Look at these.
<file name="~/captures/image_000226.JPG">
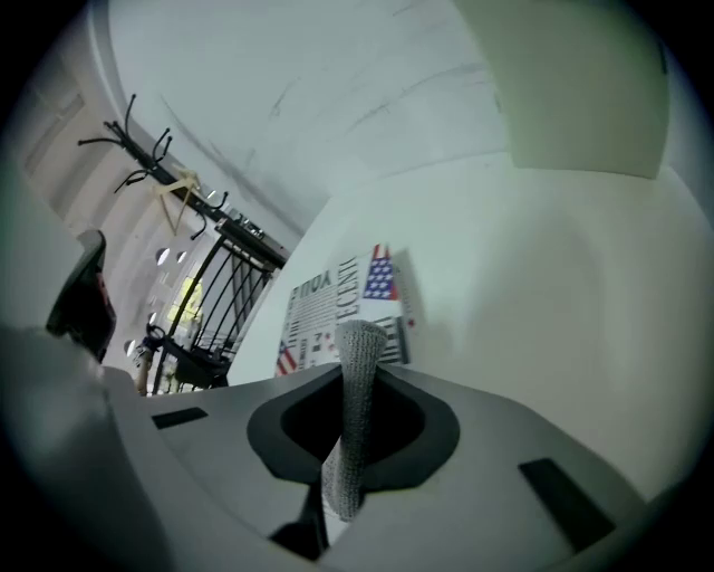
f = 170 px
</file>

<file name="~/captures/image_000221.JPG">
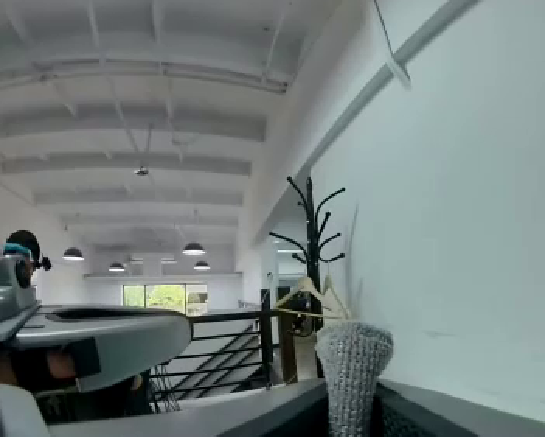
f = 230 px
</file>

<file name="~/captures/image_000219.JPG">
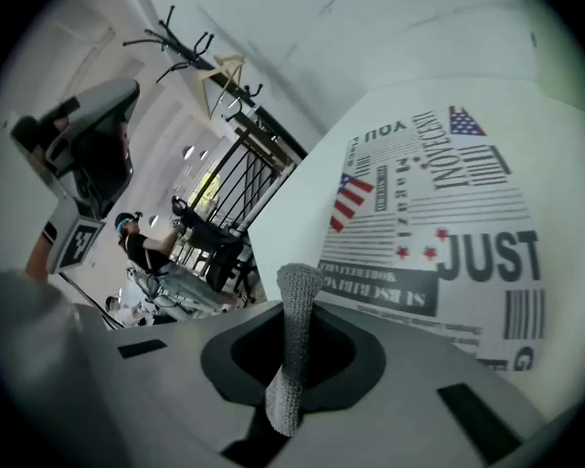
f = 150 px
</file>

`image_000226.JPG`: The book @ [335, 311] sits seventeen centimetres from the camera.
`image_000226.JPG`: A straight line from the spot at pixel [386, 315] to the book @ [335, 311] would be six centimetres long.
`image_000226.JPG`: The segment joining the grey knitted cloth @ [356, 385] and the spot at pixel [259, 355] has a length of twenty-nine centimetres.
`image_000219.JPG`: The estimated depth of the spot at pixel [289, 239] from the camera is twenty-five centimetres.
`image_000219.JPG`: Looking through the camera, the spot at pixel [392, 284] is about nine centimetres away.
